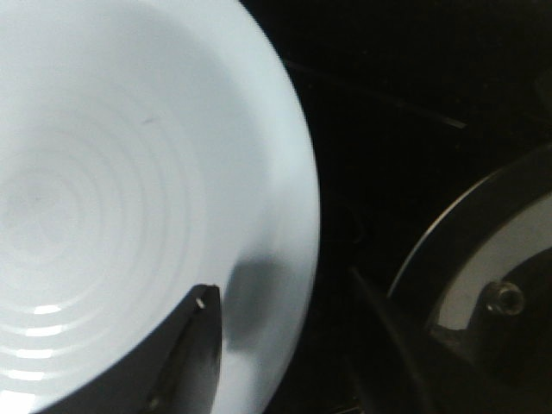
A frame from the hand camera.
[INFO] lens-to-pixel (486, 307) distance: 0.116 m.
[INFO] straight-line distance pixel (307, 379) to pixel (431, 162): 0.078 m.
[INFO] depth to pixel (307, 379): 0.133 m.
[INFO] depth reading for pixel (238, 265): 0.124 m.
[INFO] which nearer pixel (204, 188) vs pixel (385, 328): Pixel (385, 328).
[INFO] camera-to-pixel (207, 278) distance: 0.129 m.
[INFO] pixel (431, 162) observed depth: 0.134 m.
